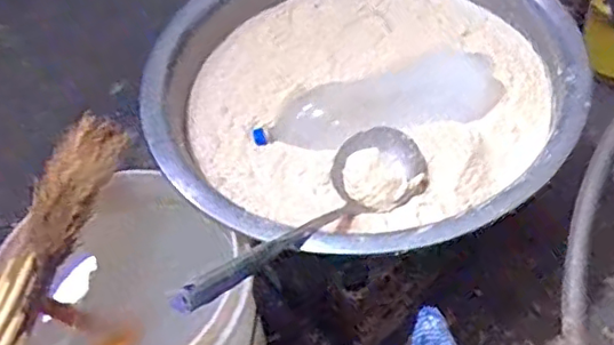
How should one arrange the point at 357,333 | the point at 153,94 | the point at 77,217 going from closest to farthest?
the point at 77,217 < the point at 153,94 < the point at 357,333

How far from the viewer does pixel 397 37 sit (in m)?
0.920

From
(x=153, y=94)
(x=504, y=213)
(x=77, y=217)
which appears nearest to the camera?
(x=504, y=213)

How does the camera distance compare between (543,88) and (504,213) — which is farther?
(543,88)

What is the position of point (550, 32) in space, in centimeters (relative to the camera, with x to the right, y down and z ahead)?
(30.4, -17.6, 80.4)

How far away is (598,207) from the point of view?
1.739 feet

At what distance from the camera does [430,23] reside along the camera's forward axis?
935mm

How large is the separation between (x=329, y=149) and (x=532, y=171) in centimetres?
24.7

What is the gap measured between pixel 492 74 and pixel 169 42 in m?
0.440

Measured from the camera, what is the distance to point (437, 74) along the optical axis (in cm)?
86.8

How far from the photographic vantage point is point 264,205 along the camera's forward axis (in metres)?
0.815

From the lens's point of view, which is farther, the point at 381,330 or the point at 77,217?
the point at 381,330

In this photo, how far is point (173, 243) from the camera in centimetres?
78.8

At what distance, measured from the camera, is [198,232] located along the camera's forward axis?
786mm

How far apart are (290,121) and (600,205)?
41.9 cm

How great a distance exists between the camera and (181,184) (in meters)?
0.748

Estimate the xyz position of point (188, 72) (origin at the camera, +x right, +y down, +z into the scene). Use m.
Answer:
(-0.152, -0.130, 0.893)

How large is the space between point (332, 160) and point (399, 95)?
12.9 centimetres

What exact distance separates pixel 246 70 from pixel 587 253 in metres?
0.550

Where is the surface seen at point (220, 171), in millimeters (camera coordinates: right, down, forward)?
(-105, -1, 846)

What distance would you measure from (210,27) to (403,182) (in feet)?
1.259

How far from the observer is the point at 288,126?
84.3 cm

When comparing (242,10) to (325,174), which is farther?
(242,10)
